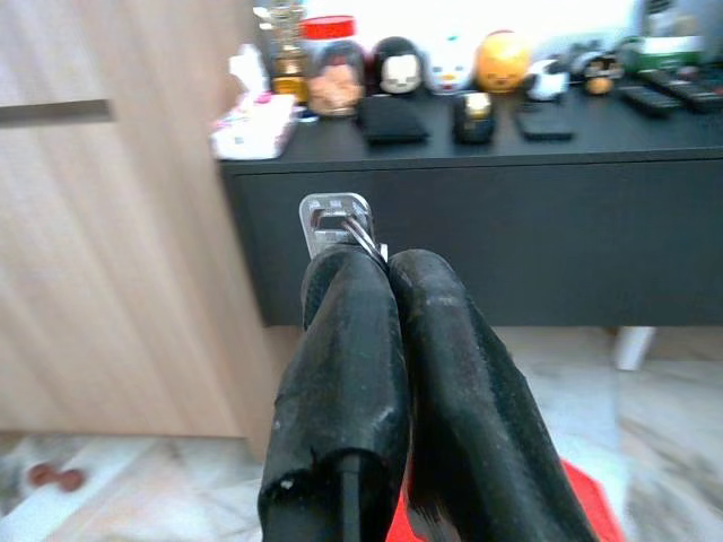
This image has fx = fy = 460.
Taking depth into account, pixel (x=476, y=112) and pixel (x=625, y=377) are 69.6cm apart.
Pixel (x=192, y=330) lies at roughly 68.1cm from the camera.
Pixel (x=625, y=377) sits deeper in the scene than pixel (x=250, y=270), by 17.1cm.
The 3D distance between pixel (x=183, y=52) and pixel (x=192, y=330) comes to 39.2cm.
